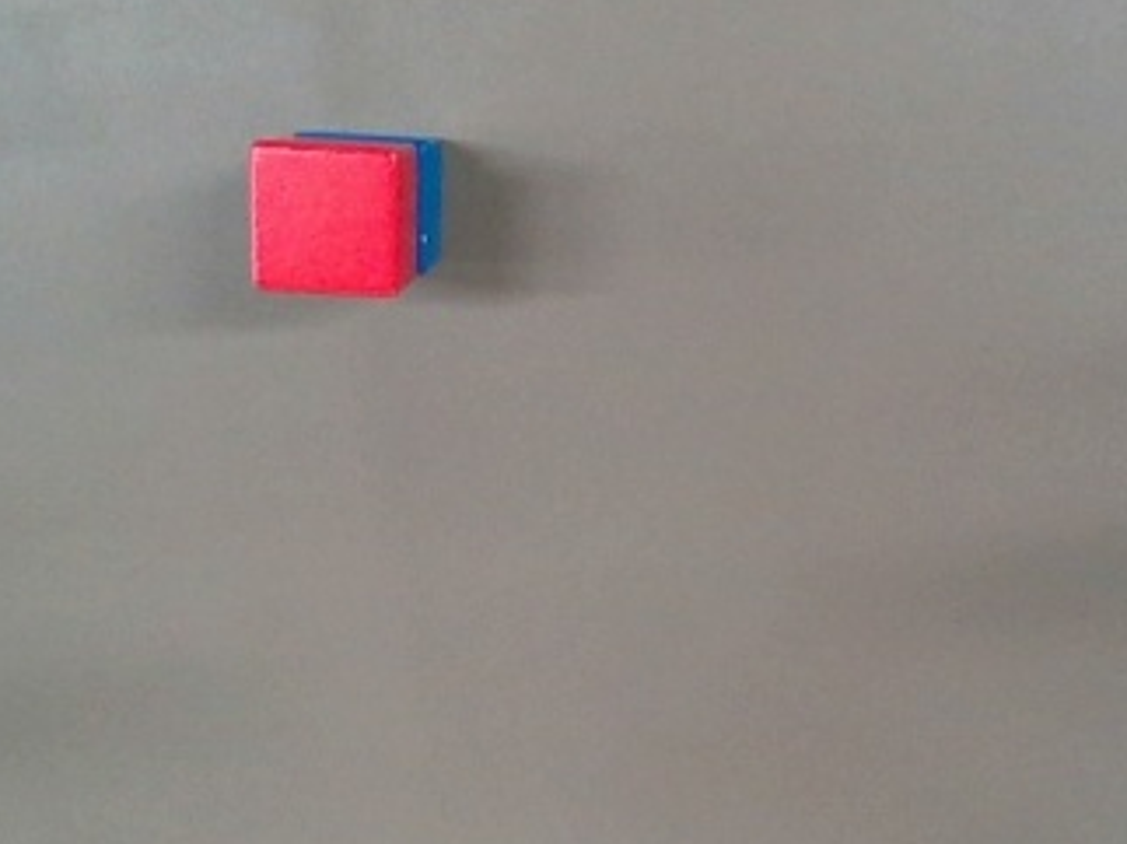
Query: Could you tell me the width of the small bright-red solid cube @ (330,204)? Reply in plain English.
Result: The physical width of the small bright-red solid cube @ (330,204) comes out to 4.9 centimeters.
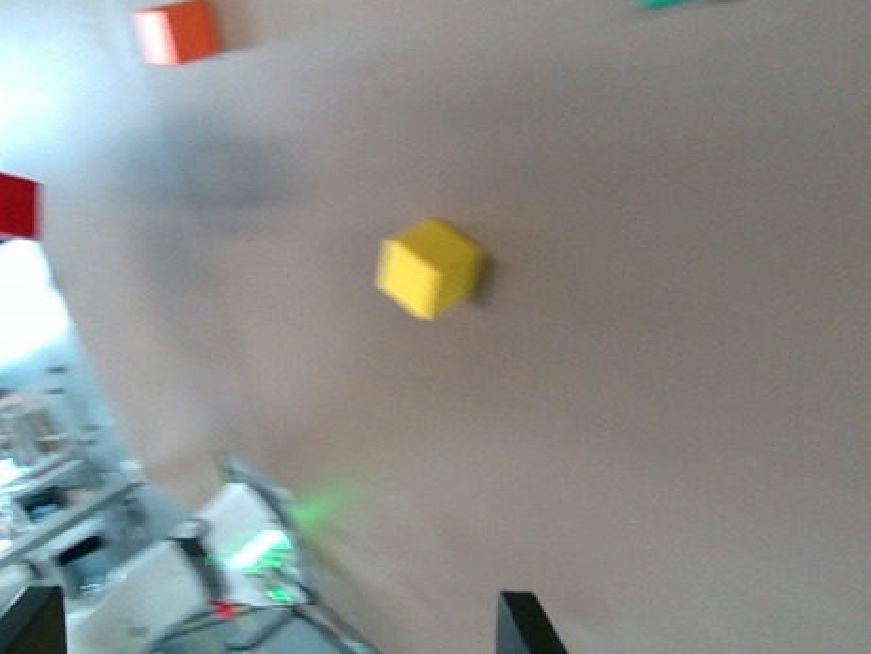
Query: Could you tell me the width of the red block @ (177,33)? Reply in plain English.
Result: The physical width of the red block @ (177,33) comes out to 4.9 centimeters.
